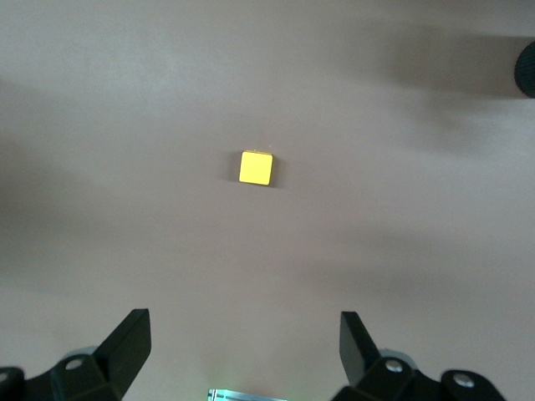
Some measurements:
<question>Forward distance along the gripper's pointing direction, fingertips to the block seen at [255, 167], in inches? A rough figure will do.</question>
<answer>15 in</answer>
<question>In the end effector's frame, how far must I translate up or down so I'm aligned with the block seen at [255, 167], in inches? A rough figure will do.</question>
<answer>3 in up</answer>
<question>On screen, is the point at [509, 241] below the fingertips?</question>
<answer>no</answer>
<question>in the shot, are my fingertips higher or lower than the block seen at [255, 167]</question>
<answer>lower</answer>
